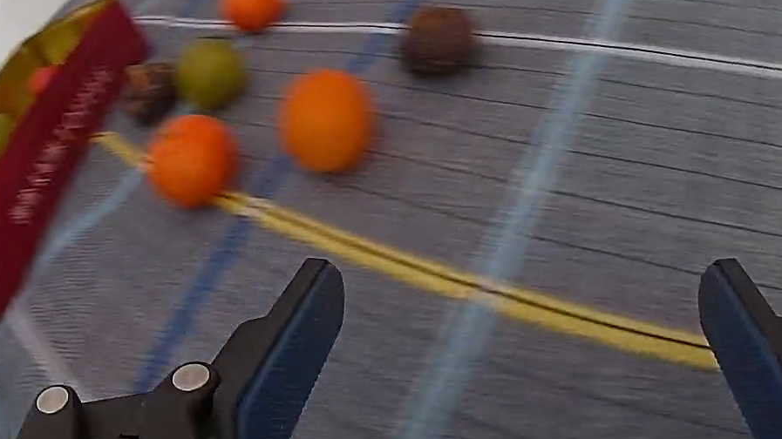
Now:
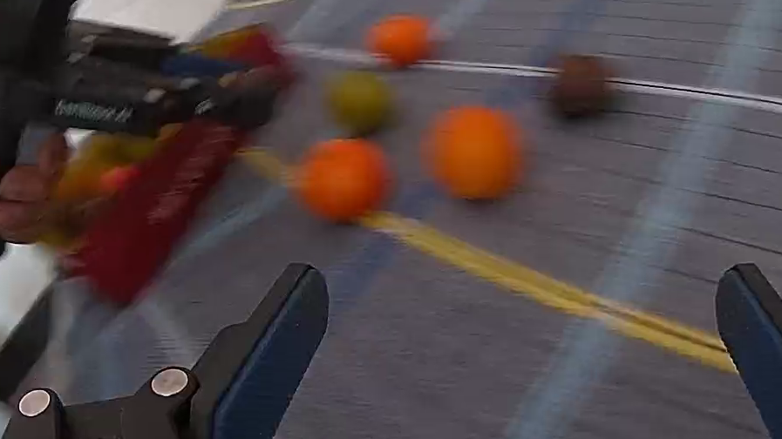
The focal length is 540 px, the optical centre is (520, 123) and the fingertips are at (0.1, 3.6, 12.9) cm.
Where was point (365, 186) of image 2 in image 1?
[217, 166]
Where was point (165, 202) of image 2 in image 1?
[23, 201]
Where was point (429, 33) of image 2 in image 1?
out of view
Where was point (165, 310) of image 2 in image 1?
[30, 322]
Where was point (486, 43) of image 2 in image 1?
[343, 1]
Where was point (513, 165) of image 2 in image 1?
[372, 131]
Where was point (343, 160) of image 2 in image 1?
[194, 139]
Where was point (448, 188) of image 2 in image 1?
[303, 162]
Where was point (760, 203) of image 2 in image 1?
[650, 162]
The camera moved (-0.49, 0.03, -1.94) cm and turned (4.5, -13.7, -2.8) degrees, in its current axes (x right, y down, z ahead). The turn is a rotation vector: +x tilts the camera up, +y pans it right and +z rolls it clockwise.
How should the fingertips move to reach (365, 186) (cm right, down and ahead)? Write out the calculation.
Same point in image 1: (217, 166)
Lens distortion: too large to triangulate
Estimated depth: about 23.0 cm
Right of the camera: about -6.9 cm
Down from the camera: about 2.8 cm
Offset = (right, down, depth) - fingertips = (-6.9, 2.8, 23.0) - (0.1, 3.6, 12.9) = (-7.0, -0.8, 10.1) cm
Would closing now pinch that exact spot? no
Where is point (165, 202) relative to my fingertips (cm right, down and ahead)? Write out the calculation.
Same point in image 1: (23, 201)
Lens distortion: too large to triangulate
Estimated depth: about 27.4 cm
Right of the camera: about -21.7 cm
Down from the camera: about 4.8 cm
Offset = (right, down, depth) - fingertips = (-21.7, 4.8, 27.4) - (0.1, 3.6, 12.9) = (-21.8, 1.2, 14.5) cm
Would closing now pinch that exact spot? no
